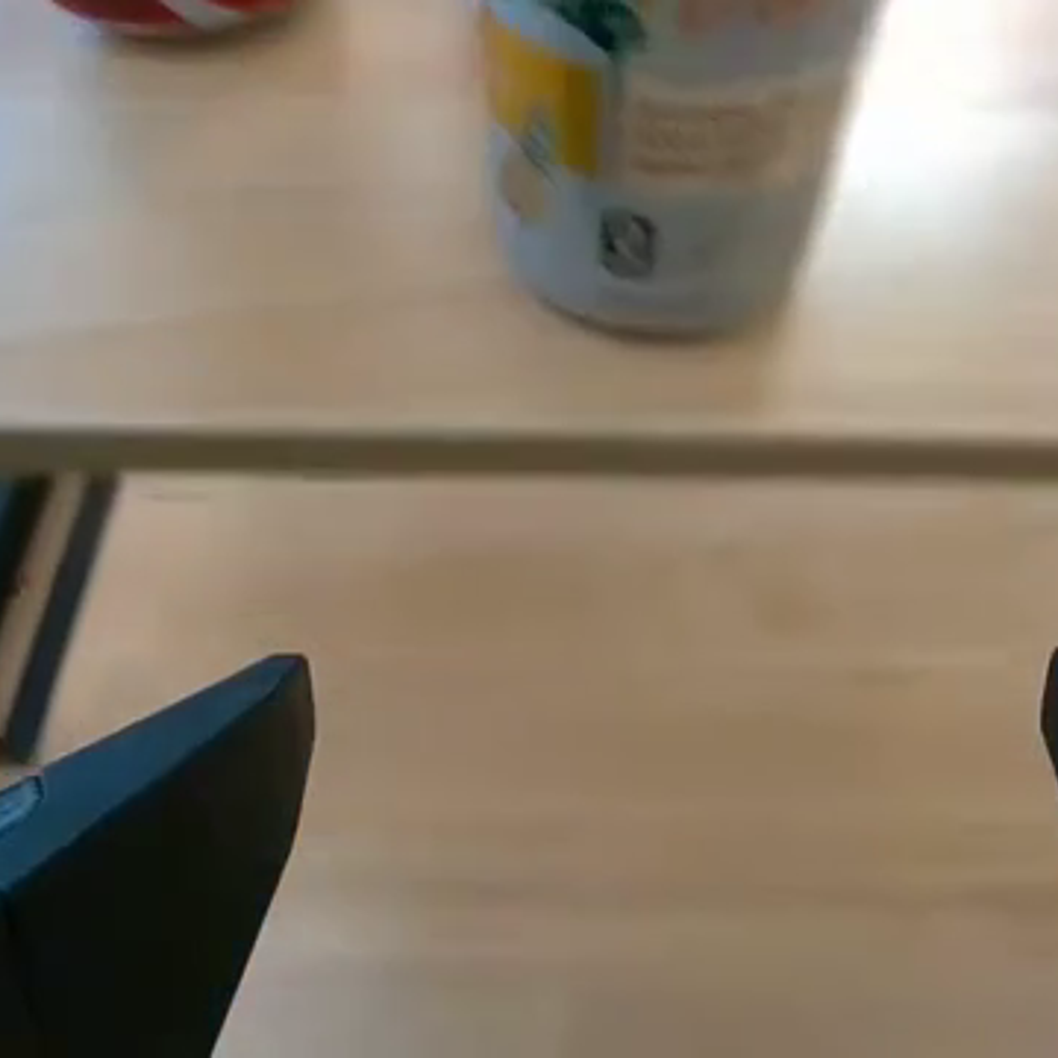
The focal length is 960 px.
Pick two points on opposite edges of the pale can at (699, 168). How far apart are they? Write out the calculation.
Real span ≈ 5.0 cm
Endpoints: (492, 168), (833, 168)
Span in pixels = 833 − 492 = 341 px
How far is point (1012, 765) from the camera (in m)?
0.27
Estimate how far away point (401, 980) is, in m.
0.24
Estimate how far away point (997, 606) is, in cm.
30.3
